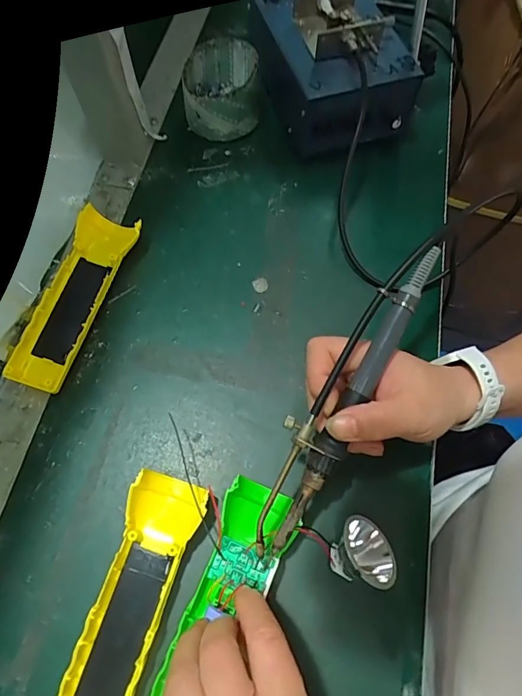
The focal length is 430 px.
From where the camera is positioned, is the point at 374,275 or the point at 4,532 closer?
the point at 4,532

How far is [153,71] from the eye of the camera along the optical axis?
481 mm

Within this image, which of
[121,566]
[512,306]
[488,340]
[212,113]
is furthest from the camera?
[488,340]

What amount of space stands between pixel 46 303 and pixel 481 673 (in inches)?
14.54

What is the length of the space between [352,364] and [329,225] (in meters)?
0.190

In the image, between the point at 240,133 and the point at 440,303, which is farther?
the point at 240,133

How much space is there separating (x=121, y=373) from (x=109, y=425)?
43mm

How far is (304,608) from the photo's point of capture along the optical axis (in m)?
0.283

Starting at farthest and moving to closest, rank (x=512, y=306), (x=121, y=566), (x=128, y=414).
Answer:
1. (x=512, y=306)
2. (x=128, y=414)
3. (x=121, y=566)

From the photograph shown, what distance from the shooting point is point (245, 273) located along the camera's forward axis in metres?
0.383

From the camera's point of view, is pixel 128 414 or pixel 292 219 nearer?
pixel 128 414

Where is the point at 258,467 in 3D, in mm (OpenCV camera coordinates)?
(-2, 89, 318)

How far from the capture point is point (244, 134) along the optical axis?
17.55 inches

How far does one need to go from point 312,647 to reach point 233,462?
127 millimetres

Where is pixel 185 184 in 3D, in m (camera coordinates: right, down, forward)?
(-0.075, -0.162, 0.424)

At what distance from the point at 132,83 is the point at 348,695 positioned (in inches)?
19.47

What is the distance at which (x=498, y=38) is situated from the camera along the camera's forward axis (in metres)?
0.435

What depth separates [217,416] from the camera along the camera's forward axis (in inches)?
13.14

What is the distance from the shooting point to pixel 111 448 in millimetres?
324

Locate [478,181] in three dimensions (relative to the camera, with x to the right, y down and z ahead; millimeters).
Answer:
(321, -246, 632)

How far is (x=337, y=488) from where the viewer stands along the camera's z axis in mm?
311

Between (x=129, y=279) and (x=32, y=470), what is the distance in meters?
0.172

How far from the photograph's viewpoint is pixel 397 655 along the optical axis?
0.274m
